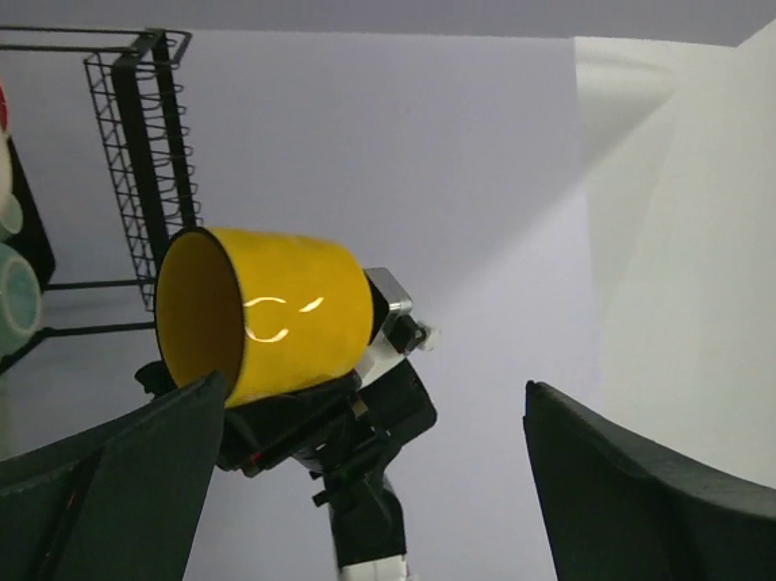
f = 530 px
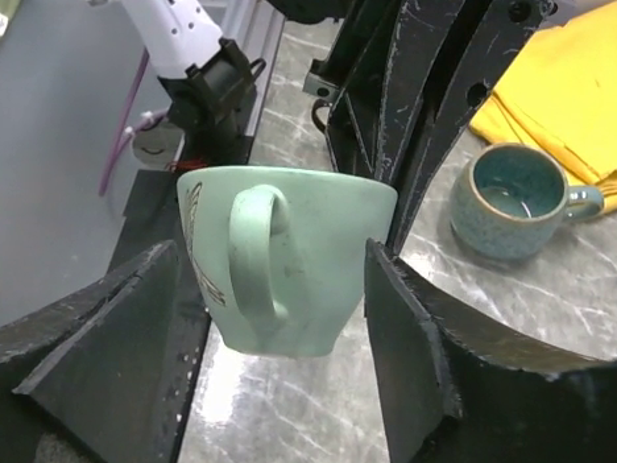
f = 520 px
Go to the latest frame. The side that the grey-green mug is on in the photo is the right.
